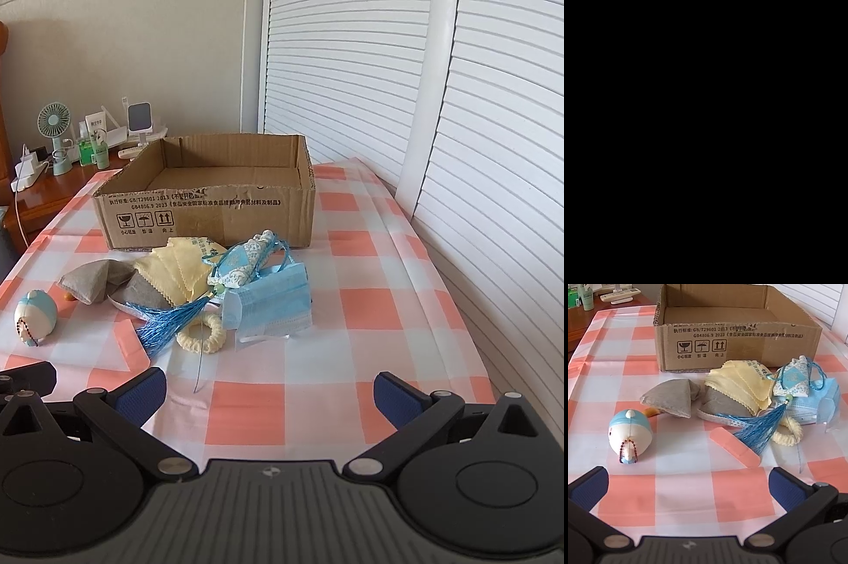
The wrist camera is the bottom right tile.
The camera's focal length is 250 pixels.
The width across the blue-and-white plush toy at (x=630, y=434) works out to 4.2 cm.
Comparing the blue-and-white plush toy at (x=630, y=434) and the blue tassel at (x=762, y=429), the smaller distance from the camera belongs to the blue-and-white plush toy.
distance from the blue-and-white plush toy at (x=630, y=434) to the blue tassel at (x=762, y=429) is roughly 14.2 cm
